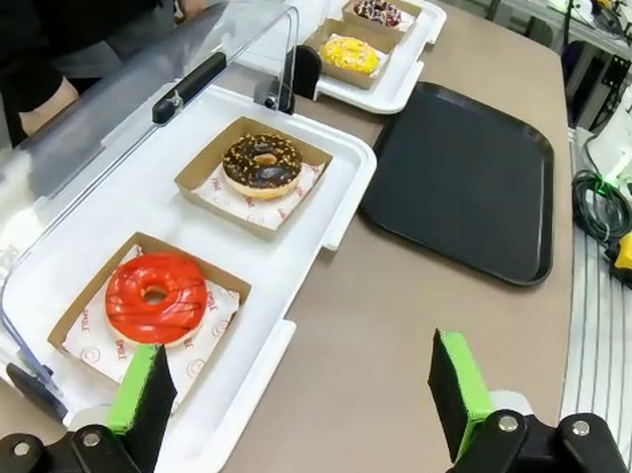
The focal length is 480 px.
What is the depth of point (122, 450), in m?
0.087
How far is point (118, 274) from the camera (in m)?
0.426
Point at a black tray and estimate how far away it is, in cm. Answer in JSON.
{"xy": [462, 181], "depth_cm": 62.2}
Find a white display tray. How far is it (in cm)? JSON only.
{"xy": [136, 199], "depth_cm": 53.3}
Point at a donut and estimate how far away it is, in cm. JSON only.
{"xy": [166, 274], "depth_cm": 43.2}
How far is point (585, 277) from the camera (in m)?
0.714
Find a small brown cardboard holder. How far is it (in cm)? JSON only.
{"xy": [198, 170], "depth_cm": 54.7}
